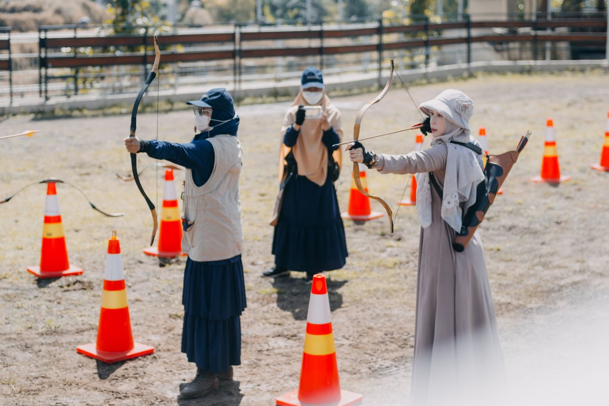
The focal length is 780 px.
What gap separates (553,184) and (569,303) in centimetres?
432

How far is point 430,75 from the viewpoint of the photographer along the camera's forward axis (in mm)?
21938

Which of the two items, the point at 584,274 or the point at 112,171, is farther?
the point at 112,171

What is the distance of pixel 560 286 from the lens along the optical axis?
7.19 m

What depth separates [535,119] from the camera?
15031 millimetres

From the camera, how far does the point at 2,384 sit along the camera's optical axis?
522 cm

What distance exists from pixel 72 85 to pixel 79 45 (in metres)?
1.18

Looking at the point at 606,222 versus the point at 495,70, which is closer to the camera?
the point at 606,222

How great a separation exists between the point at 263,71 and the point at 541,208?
25530mm

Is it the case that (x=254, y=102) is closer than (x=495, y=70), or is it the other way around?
(x=254, y=102)

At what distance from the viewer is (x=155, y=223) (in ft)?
16.1

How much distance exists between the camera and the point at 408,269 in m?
7.78

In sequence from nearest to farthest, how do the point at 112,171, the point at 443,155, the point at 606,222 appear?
the point at 443,155 → the point at 606,222 → the point at 112,171

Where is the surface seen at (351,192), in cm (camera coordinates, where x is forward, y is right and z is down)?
(953, 57, -12)

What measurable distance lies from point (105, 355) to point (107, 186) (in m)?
5.47

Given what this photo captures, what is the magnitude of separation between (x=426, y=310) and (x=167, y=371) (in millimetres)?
2013

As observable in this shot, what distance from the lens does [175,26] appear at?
20.1 meters

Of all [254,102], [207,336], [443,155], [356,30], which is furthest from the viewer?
[356,30]

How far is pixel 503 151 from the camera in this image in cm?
1251

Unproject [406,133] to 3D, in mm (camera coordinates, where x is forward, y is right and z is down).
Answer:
(14219, 1850, -1269)

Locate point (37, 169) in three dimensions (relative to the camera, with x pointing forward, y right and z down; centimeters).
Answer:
(1147, -391, -49)

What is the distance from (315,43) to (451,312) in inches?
756

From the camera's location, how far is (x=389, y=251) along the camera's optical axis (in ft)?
27.4
